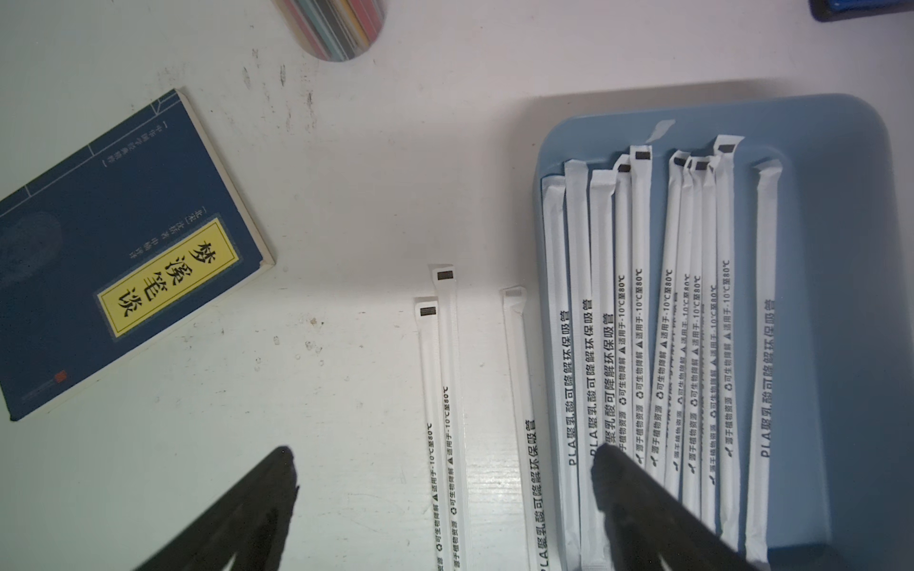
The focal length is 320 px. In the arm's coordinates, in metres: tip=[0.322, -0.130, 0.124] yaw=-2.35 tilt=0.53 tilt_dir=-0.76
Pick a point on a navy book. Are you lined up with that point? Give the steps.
Navy book: pixel (114, 258)
Where the gripper would land: (454, 376)
Offset right in the image: about -0.220 m
Offset up in the image: about 0.073 m
Image right, in the arm's axes = (cos(yaw), sin(yaw)) = (cos(-2.35), sin(-2.35)) = (-0.703, -0.711)
Image up, in the arm's axes = (-sin(yaw), cos(yaw)) = (0.711, -0.703)
Move = offset right * image right + offset up * image up = -0.220 * (-0.703, -0.711) + 0.073 * (0.711, -0.703) = (0.207, 0.105) m
Goal = tip + move = (0.322, -0.130) + (0.207, 0.105) = (0.529, -0.025) m
Distance to move = sqrt(0.207^2 + 0.105^2) = 0.232 m
Lined up (within 0.02 m)? 0.232 >= 0.02, so no
